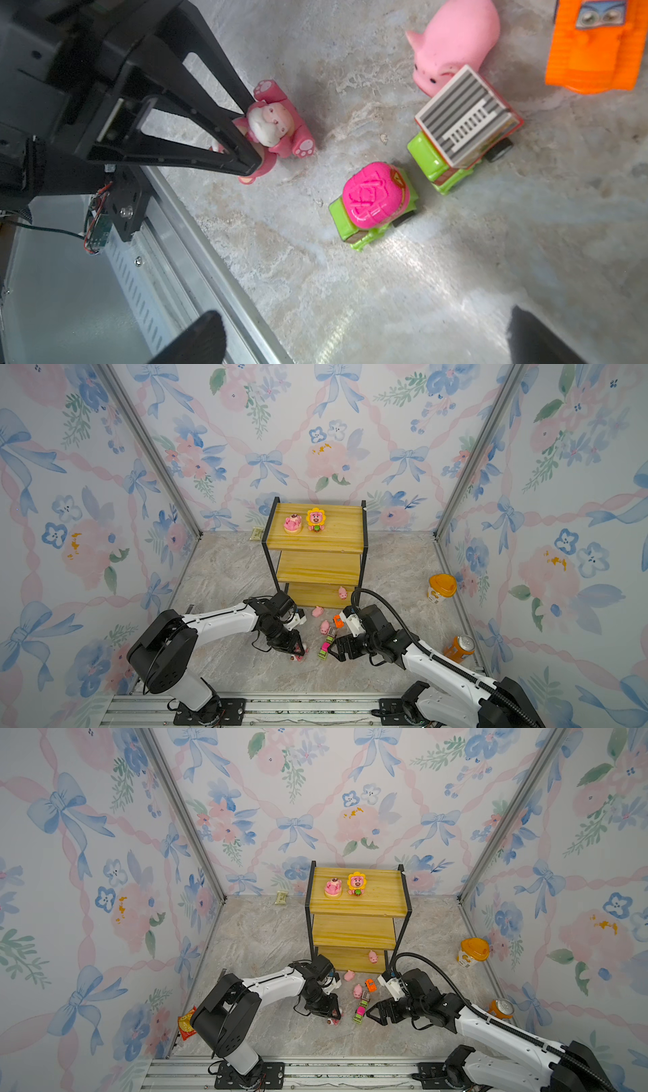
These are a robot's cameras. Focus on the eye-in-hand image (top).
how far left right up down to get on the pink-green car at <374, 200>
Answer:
right by 0.2 inches and up by 0.2 inches
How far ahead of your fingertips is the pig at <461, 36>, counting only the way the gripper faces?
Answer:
3.1 inches
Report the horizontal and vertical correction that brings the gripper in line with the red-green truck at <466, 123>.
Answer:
right by 1.5 inches and up by 1.7 inches
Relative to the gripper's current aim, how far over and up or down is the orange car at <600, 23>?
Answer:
right by 3.2 inches and up by 3.0 inches
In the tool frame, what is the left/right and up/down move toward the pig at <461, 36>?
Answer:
right by 1.6 inches and up by 2.7 inches
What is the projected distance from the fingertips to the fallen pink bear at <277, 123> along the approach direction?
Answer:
4.0 inches
